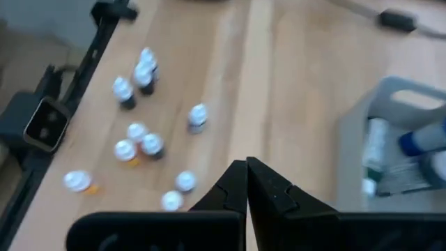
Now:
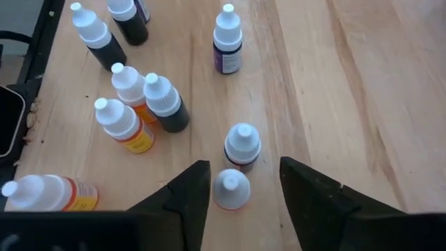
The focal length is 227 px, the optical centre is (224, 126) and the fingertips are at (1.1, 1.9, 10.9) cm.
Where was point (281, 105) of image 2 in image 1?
[219, 160]
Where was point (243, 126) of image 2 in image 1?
[187, 174]
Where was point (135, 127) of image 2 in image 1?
[133, 156]
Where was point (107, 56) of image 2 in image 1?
[126, 104]
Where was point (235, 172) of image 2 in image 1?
[177, 195]
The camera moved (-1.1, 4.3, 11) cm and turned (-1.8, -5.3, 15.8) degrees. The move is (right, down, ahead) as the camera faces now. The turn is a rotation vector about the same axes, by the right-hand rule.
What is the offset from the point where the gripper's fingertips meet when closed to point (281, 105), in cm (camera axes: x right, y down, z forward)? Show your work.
In image 1: (219, 160)
Lens distortion: small
Without the rotation = (219, 160) rotated by (1.8, 5.3, -15.8) degrees = (248, 150)
Shift in y = 150 - 105 = 45 px
Pixels from centre = 150 - 126 = 24 px
Depth = (focal length * move down - pixels from centre * move ahead) / shift = (227 * 4.3 - 24 * 11) / 45 = (976.1 - 264) / 45 = 712.1 / 45 = 15.8 cm
Right of the camera = (x - centre x) * depth / focal length = (281 - 224) * 15.8 / 227 = 4.0 cm
Down from the camera = (y - centre y) * depth / focal length = (105 - 126) * 15.8 / 227 = -1.5 cm
Offset = (right, down, depth) - fingertips = (4.0, -1.5, 15.8) - (1.1, 1.9, 10.9) = (2.9, -3.4, 4.9) cm
Between the fingers? no
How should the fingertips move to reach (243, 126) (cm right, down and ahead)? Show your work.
In image 1: (187, 174)
Lens distortion: small
Without the rotation = (187, 174) rotated by (1.8, 5.3, -15.8) degrees = (221, 172)
Shift in y = 172 - 126 = 46 px
Pixels from centre = 172 - 126 = 46 px
Depth = (focal length * move down - pixels from centre * move ahead) / shift = (227 * 4.3 - 46 * 11) / 46 = (976.1 - 506) / 46 = 470.1 / 46 = 10.2 cm
Right of the camera = (x - centre x) * depth / focal length = (243 - 224) * 10.2 / 227 = 0.9 cm
Down from the camera = (y - centre y) * depth / focal length = (126 - 126) * 10.2 / 227 = 0.0 cm
Offset = (right, down, depth) - fingertips = (0.9, 0.0, 10.2) - (1.1, 1.9, 10.9) = (-0.2, -1.9, -0.7) cm
Between the fingers? no
